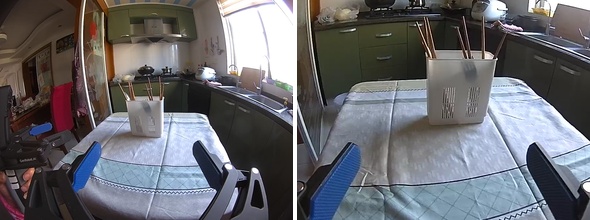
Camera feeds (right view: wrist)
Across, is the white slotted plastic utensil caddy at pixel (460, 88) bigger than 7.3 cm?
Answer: Yes
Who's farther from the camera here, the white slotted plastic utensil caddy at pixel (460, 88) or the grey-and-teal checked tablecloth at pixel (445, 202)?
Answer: white slotted plastic utensil caddy
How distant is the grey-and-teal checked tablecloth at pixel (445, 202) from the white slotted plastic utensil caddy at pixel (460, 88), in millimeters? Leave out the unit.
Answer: 227
